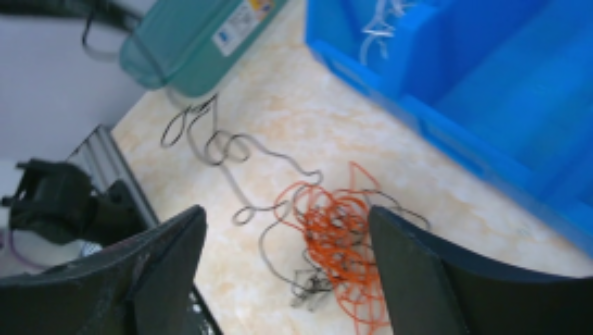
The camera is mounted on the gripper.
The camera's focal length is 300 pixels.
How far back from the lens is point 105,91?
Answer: 62.8 centimetres
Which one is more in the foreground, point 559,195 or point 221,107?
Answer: point 559,195
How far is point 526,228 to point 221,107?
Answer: 42.8 centimetres
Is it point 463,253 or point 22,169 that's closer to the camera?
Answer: point 463,253
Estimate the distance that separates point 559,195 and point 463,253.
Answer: 16.2 centimetres
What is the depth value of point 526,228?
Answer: 24.5 centimetres
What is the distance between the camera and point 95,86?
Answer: 61.2 centimetres
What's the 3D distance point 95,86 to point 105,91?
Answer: 2.0 centimetres
